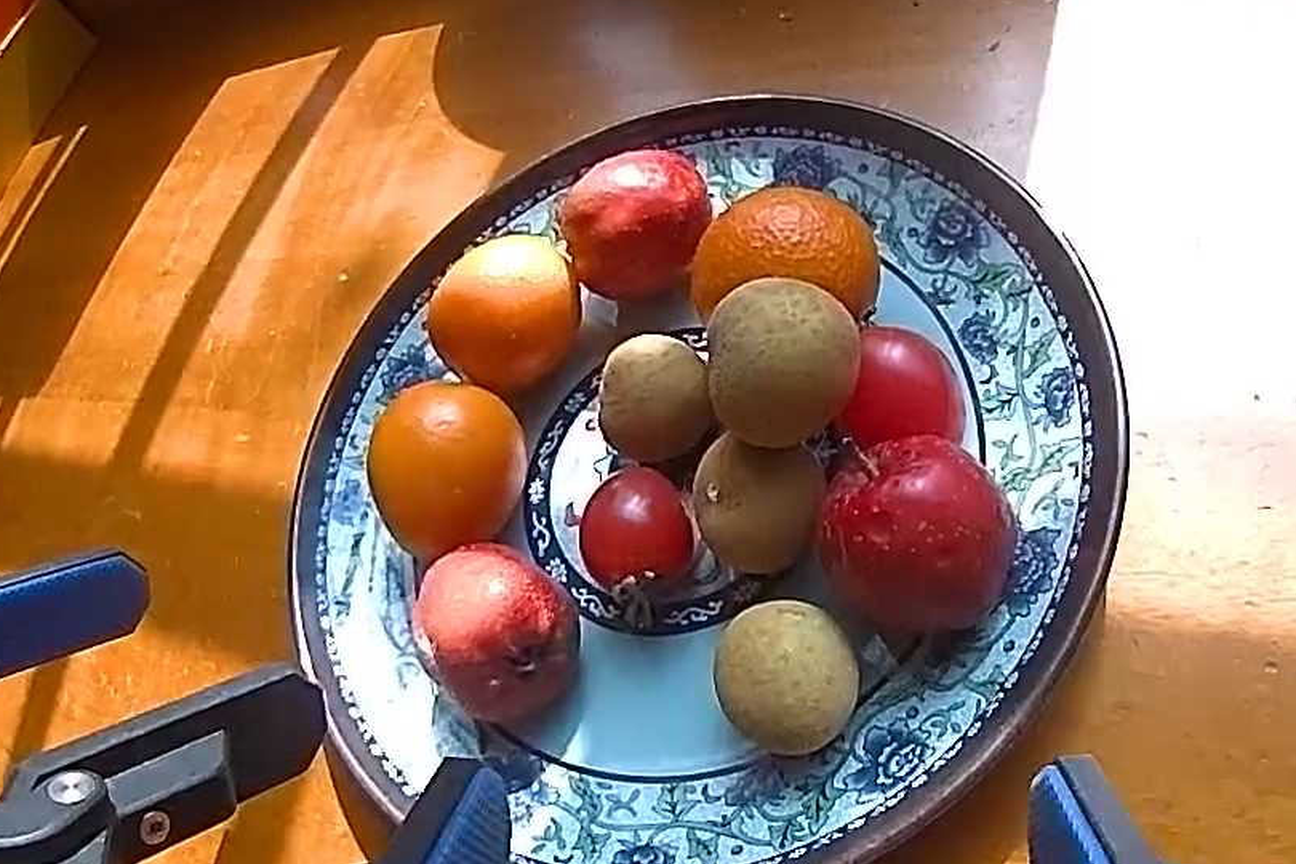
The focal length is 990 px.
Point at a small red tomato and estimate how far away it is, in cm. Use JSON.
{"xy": [632, 530], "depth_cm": 17.9}
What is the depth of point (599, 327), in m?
0.219
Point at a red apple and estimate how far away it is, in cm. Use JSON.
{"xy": [917, 530], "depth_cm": 14.8}
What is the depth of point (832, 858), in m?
0.148
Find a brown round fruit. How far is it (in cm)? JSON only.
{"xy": [784, 349], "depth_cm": 15.5}
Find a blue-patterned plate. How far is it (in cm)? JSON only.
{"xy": [642, 804], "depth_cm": 17.3}
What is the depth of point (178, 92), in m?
0.365
